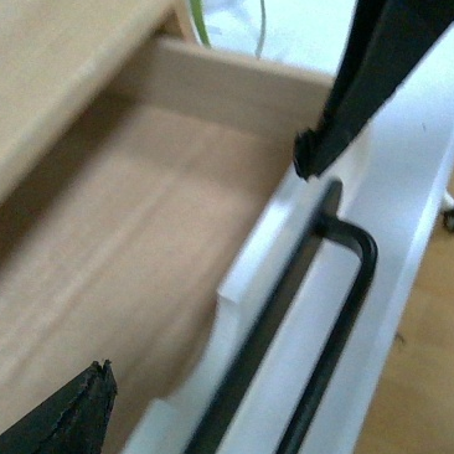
forward reach from fingertips to the handle at (331, 228)	0.117 metres
the drawer at (101, 263) depth along approach from fingertips	0.163 metres
left or right from the gripper to the drawer at (101, 263)	Left
